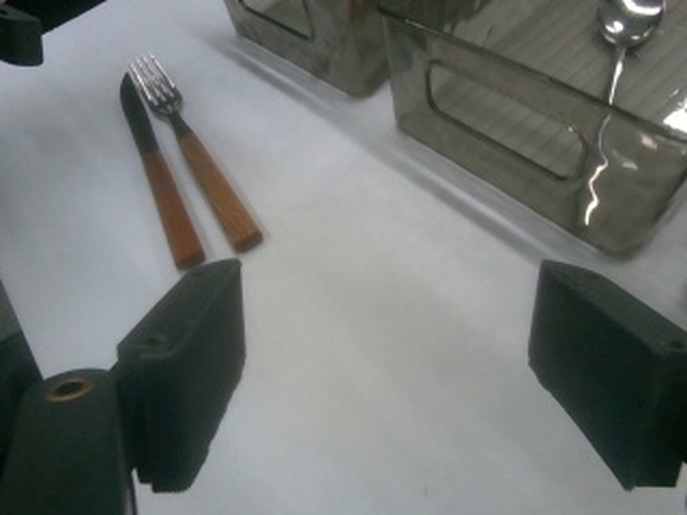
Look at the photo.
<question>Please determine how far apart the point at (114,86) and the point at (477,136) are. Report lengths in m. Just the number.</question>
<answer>0.286</answer>
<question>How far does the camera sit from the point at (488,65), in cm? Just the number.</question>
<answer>18.9</answer>
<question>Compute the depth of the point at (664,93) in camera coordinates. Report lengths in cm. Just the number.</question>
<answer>25.7</answer>
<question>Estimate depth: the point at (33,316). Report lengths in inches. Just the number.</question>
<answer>10.1</answer>
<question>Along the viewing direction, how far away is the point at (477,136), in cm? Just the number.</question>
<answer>22.4</answer>
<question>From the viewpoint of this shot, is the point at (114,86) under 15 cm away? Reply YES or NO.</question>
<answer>NO</answer>
